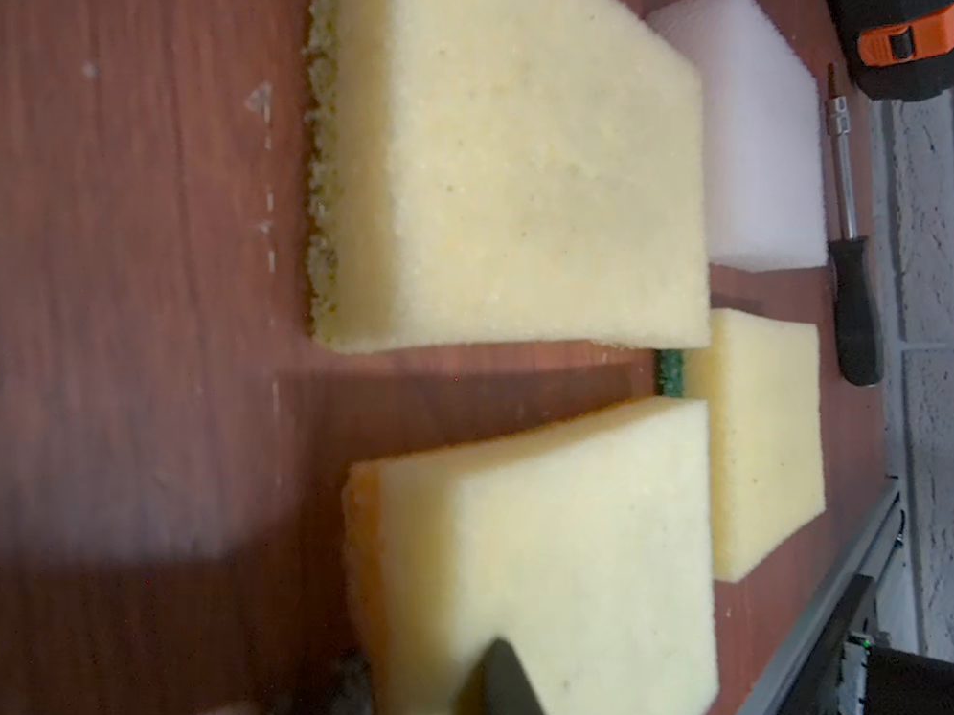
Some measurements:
Question: Would the tool's pointing direction hit within 1 centimetre of the yellow sponge near 574,551?
Answer: No.

Question: if the hand moves 3 centimetres straight ahead, does it still fall short of the yellow sponge near 574,551
Answer: No.

